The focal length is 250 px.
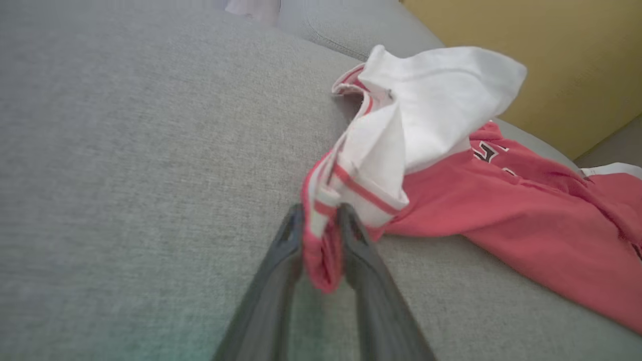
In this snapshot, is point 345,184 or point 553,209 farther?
point 553,209

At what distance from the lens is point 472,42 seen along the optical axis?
802 millimetres

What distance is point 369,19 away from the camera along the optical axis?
23.00 inches

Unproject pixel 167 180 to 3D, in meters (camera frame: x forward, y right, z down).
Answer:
(0.108, -0.069, -0.005)

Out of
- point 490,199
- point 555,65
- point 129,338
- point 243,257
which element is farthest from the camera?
point 555,65

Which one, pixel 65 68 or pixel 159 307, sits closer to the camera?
pixel 159 307

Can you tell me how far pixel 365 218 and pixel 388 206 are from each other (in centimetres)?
1.1

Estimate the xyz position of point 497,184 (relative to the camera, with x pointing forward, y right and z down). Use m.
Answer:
(0.172, 0.126, -0.005)

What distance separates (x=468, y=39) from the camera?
0.82 m

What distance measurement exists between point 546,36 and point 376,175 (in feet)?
2.73

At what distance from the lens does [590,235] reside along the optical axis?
0.18 m

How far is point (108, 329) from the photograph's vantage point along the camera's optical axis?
0.245 ft

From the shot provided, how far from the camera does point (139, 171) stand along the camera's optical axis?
10.5 centimetres

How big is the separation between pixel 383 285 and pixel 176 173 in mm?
101

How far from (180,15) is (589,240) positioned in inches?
14.93

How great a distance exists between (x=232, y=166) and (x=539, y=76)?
808mm

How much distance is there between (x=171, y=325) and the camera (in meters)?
0.08

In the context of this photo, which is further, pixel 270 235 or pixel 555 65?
pixel 555 65

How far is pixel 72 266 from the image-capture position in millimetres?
79

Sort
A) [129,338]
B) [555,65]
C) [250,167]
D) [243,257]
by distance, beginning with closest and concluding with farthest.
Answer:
[129,338], [243,257], [250,167], [555,65]

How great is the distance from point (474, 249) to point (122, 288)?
18.8cm

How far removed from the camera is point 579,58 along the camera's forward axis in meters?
0.53

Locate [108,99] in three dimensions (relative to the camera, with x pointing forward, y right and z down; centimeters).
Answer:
(12.1, -10.9, -4.7)
